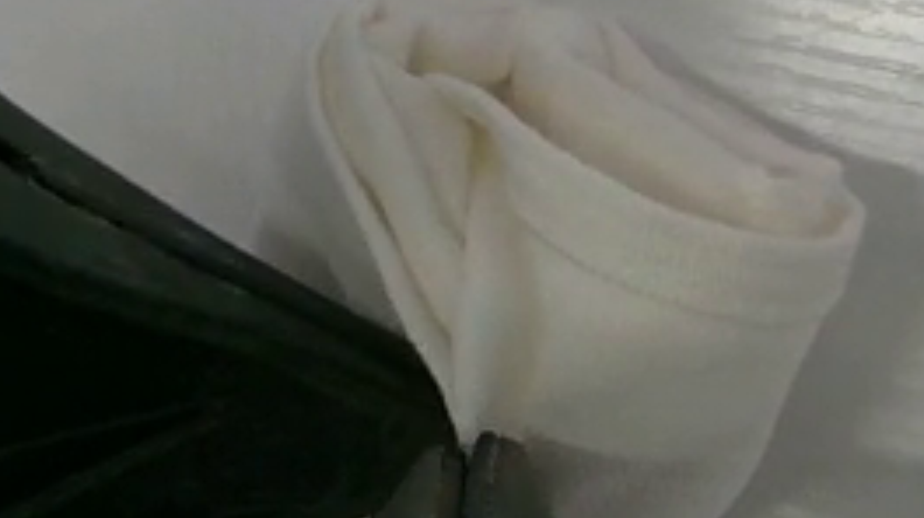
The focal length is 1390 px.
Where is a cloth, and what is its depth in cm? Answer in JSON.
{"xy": [603, 253], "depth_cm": 15.0}
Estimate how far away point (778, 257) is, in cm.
14.8
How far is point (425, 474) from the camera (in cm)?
13.2
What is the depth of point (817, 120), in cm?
16.9
